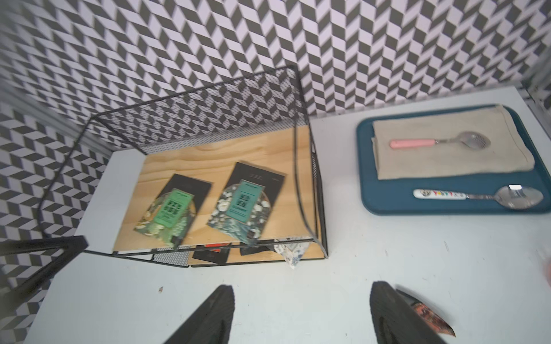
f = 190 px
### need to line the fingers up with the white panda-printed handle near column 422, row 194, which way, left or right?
right

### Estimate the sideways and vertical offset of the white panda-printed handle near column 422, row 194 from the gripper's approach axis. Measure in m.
Move the gripper 0.257 m right and 0.103 m down.

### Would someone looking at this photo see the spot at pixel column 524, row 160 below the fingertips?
No.

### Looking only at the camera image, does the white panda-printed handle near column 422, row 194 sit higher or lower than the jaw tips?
The white panda-printed handle near column 422, row 194 is higher in the camera image.

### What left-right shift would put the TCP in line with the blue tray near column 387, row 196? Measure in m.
0.203 m right, approximately.

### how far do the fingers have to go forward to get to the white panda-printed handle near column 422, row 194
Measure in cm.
I'd say 25.2 cm.

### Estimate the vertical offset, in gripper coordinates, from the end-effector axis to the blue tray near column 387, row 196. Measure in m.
The TCP, moving up or down in the tool frame to center on the blue tray near column 387, row 196, needs to go 0.117 m down.

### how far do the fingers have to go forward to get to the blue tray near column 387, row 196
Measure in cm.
26.6 cm.

